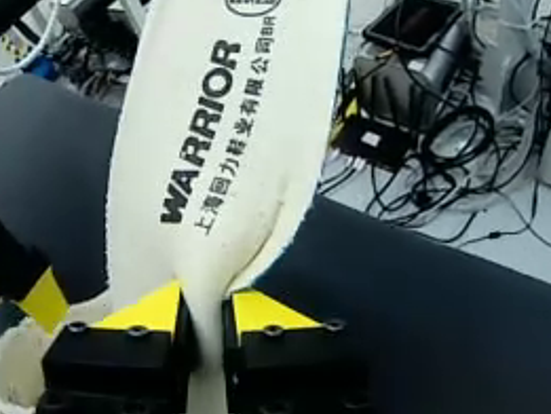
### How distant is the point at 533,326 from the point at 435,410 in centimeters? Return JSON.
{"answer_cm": 8.8}

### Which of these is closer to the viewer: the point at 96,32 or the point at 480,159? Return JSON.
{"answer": "point at 480,159"}

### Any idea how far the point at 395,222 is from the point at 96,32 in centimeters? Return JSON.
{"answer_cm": 159.5}

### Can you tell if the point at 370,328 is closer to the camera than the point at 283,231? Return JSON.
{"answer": false}

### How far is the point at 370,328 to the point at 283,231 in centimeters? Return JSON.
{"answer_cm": 21.9}

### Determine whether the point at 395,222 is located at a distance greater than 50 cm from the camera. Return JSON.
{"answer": true}

